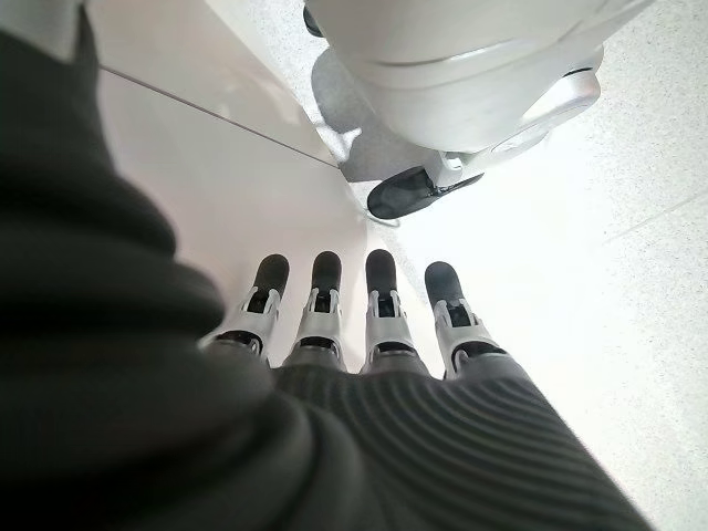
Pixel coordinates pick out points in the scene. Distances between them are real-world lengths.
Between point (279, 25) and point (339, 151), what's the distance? ~21.9 cm
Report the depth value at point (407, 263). ~52.5 cm
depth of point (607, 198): ~46.5 cm
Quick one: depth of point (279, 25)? ~52.5 cm
